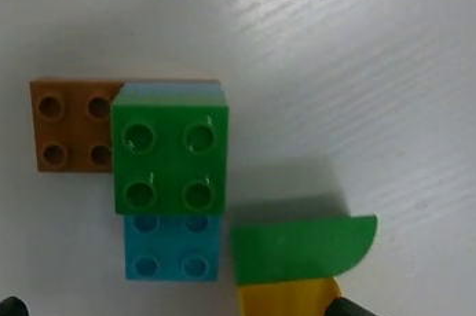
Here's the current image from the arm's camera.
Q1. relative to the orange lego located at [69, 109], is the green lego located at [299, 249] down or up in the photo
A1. down

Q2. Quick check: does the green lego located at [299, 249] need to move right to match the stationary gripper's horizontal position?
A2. no

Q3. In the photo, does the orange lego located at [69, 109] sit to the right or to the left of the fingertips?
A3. left

